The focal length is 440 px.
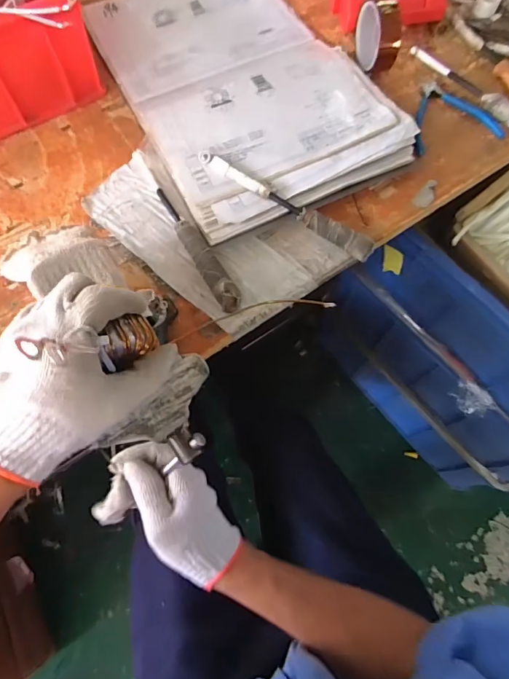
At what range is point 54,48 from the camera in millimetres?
542

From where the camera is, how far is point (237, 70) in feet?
2.09

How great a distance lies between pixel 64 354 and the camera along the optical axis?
0.28m

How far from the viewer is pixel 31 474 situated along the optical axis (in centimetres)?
29.6

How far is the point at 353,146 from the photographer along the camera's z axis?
573 millimetres

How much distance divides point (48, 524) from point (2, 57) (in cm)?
103.7

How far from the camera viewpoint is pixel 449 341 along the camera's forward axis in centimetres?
76.4

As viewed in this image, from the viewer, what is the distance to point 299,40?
664mm

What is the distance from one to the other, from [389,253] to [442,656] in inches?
22.38

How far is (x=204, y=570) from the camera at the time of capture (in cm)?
41.3

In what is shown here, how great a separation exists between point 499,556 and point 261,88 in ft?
3.76

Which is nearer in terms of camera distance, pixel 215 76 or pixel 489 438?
pixel 215 76

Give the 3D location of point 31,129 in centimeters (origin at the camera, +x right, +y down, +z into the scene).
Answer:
(-31.1, -29.4, 60.8)

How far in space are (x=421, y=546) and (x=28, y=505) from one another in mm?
989

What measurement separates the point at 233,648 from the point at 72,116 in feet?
2.33

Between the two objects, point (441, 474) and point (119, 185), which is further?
point (441, 474)

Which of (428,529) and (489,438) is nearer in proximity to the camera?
(489,438)

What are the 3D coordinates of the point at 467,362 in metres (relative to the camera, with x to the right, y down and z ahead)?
(0.360, 0.038, 0.755)

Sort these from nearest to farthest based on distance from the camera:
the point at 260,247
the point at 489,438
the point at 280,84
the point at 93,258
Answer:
the point at 93,258, the point at 260,247, the point at 280,84, the point at 489,438

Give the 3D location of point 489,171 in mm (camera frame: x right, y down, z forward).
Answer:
(326, -233, 610)

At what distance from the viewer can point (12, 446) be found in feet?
0.94

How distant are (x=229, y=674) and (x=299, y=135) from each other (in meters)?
0.65

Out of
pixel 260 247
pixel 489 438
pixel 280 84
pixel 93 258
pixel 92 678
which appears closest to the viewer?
pixel 93 258
